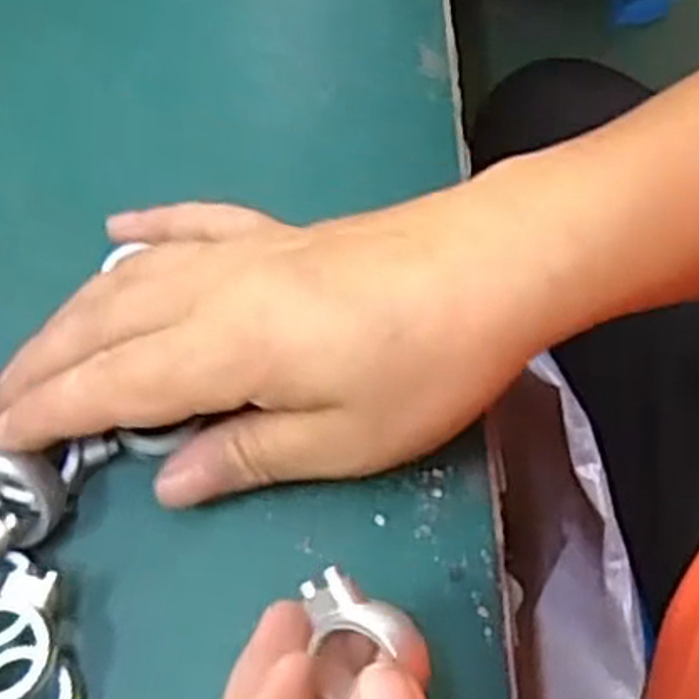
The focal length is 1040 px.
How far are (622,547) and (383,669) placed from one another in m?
0.316

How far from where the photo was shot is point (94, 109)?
1.157 ft

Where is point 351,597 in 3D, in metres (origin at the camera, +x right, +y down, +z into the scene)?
(0.001, 0.053, 0.230)

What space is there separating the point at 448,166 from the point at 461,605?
0.139 meters

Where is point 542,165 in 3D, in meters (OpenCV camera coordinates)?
(0.053, -0.051, 0.282)

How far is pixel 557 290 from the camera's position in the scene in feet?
0.847

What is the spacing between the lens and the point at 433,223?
0.267m

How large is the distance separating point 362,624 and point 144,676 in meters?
0.088

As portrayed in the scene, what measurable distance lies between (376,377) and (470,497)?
0.063 meters

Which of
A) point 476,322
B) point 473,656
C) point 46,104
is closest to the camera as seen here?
point 476,322

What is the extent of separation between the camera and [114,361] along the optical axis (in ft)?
0.886

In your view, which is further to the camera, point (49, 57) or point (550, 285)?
point (49, 57)

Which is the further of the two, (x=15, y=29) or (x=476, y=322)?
(x=15, y=29)

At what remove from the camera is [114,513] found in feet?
0.997

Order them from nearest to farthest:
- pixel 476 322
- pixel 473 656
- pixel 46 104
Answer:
pixel 476 322 → pixel 473 656 → pixel 46 104

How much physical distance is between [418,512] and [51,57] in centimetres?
19.8

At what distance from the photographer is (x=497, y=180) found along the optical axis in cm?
28.0

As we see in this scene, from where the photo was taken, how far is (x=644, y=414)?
1.574 feet

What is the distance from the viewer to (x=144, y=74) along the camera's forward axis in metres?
0.355

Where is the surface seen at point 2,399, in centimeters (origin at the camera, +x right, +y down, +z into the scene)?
(-9.3, 1.3, 29.0)

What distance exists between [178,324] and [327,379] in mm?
42

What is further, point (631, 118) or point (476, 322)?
point (631, 118)

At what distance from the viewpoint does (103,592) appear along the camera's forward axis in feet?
0.973
